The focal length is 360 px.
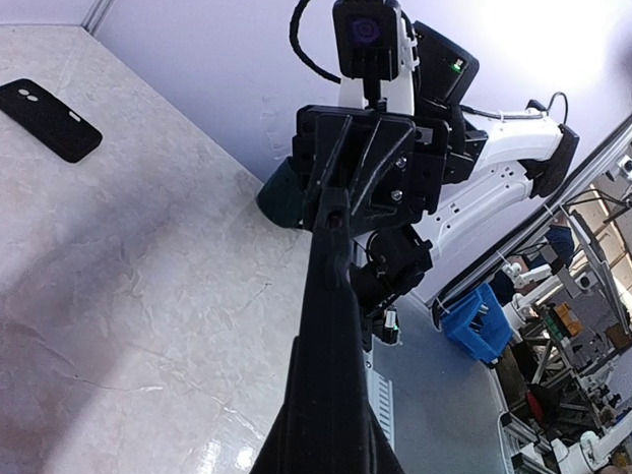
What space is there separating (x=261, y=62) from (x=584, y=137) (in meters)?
0.689

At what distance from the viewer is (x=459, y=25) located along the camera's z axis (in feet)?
1.793

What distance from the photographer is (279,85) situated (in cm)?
63.8

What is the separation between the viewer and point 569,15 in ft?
1.608

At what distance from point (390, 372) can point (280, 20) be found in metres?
0.631

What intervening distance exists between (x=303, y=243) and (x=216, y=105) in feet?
1.093

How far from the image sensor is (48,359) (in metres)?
0.191

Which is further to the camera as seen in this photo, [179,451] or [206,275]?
[206,275]

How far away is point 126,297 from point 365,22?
27.7 cm

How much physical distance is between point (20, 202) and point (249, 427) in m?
0.287

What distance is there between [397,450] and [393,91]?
15.36 inches

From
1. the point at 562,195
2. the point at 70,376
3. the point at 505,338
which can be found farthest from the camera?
the point at 505,338

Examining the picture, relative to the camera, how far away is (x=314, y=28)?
1.912 ft

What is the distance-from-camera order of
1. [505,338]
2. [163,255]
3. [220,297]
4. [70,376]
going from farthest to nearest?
[505,338]
[220,297]
[163,255]
[70,376]

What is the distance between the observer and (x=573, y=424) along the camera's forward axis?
95.52 inches

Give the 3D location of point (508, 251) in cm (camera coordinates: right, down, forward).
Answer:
(41.7, 3.2, 70.3)

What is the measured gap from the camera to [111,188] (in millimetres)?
351

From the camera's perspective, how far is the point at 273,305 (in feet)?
1.394

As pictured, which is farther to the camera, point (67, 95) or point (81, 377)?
point (67, 95)

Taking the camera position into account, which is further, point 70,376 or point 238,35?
point 238,35

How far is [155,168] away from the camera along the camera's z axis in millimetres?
437

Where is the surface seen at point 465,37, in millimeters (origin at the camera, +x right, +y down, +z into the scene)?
(277, -370, 555)

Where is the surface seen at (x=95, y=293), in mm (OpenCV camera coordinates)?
(-185, 47, 259)
